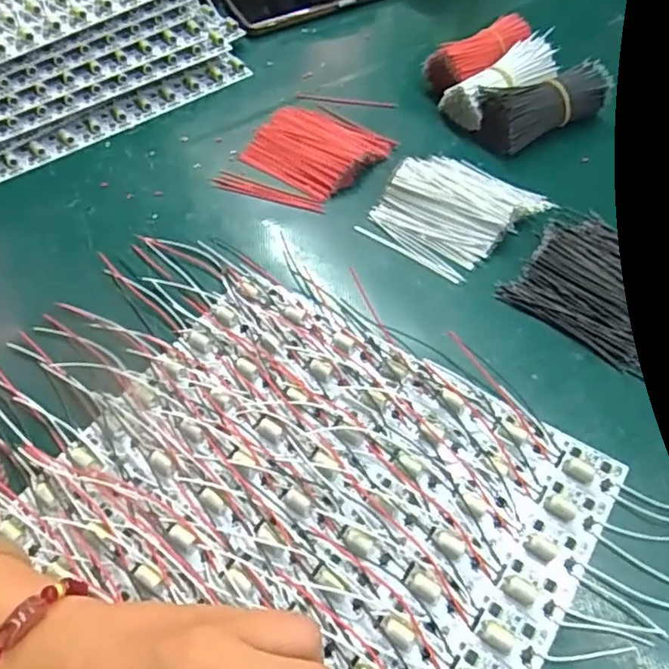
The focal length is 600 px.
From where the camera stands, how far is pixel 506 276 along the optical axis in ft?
1.228

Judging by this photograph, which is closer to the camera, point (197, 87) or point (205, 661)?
point (205, 661)

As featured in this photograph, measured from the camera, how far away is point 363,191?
432 mm

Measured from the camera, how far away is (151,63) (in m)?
0.494

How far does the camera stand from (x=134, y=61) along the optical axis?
48.9 cm

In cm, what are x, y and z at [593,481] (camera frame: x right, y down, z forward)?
(12.7, 7.2, 29.6)

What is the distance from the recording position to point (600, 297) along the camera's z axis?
0.354 metres

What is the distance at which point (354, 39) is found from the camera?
1.887 ft

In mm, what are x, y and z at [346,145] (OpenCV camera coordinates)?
(9, -138, 440)

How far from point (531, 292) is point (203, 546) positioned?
233 mm

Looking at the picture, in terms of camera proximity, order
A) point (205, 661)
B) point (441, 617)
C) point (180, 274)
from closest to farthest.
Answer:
1. point (205, 661)
2. point (441, 617)
3. point (180, 274)

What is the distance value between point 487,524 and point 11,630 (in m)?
0.200

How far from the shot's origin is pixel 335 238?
0.403 m

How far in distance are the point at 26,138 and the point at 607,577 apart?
484 mm

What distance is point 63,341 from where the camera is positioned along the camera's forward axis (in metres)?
0.356

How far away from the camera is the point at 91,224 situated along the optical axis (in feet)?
1.381

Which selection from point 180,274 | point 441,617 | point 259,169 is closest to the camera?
point 441,617

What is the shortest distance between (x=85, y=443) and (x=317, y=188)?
228 mm

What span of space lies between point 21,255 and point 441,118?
0.326 metres

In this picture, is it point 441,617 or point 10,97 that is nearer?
point 441,617

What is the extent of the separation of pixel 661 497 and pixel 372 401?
0.482 feet

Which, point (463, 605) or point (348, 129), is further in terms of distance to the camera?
point (348, 129)

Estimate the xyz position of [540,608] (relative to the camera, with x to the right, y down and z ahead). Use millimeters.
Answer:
(91, 120, 265)
